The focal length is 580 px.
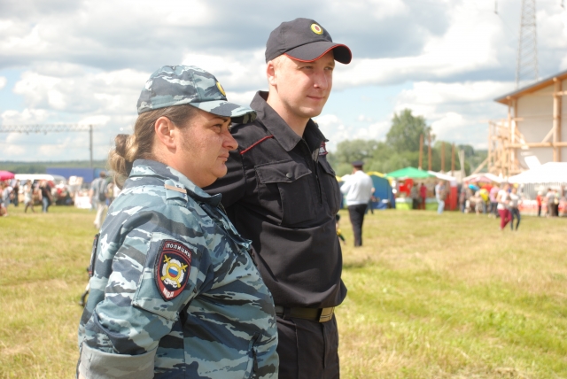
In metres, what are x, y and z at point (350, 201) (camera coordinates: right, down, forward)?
(1.52, 0.27, 13.21)

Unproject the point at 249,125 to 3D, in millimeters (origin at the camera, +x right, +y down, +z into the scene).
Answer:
(-160, -302, 2732)

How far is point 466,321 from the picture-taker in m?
6.79

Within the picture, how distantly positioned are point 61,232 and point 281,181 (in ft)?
46.3

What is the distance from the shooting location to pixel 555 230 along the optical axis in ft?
64.4

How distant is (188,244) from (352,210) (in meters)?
11.7

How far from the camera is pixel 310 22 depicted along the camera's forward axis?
2.84 meters

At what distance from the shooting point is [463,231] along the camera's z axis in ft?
63.7

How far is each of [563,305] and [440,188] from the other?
25680mm

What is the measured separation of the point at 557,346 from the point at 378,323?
5.94ft

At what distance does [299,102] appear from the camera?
2812 millimetres

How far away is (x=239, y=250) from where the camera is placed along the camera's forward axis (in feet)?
6.17

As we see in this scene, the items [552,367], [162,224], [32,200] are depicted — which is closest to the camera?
[162,224]

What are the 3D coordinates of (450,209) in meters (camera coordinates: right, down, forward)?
(10.51, 1.25, 36.62)

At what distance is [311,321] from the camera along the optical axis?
269 cm

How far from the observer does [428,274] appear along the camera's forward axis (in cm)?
993

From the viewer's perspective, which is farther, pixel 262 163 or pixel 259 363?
pixel 262 163

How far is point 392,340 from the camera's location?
568 cm

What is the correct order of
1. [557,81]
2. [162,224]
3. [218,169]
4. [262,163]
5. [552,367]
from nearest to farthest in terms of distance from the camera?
1. [162,224]
2. [218,169]
3. [262,163]
4. [552,367]
5. [557,81]

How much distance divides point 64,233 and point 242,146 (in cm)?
1381

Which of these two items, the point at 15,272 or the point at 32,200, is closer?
the point at 15,272

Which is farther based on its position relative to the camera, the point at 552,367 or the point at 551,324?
the point at 551,324

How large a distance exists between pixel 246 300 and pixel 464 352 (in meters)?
4.17
